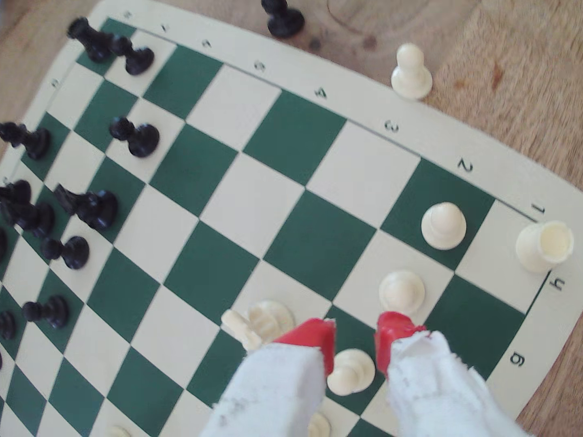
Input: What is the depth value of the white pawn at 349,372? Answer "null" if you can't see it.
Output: Its depth is about 18.7 centimeters.
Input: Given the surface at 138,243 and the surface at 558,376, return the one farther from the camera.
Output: The surface at 138,243 is further.
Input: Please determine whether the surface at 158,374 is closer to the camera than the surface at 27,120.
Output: yes
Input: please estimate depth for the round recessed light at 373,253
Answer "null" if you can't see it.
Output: null
